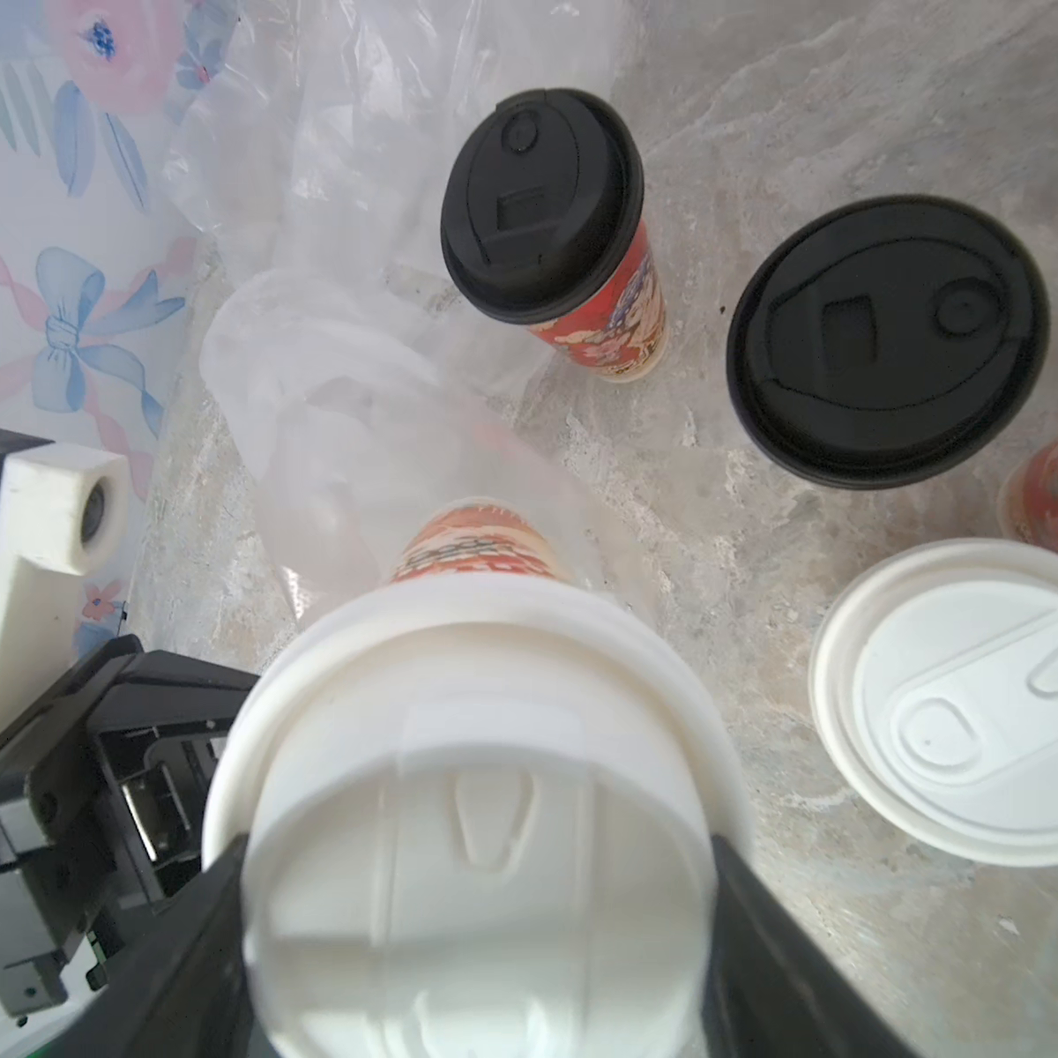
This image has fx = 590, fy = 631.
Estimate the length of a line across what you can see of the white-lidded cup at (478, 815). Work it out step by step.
Actual size: about 8.5 cm
Edges: (204, 815), (749, 815)
Apparent size = 749 - 204 = 545 px
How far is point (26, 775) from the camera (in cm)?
15.4
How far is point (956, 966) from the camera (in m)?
0.314
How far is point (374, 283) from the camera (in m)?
0.499
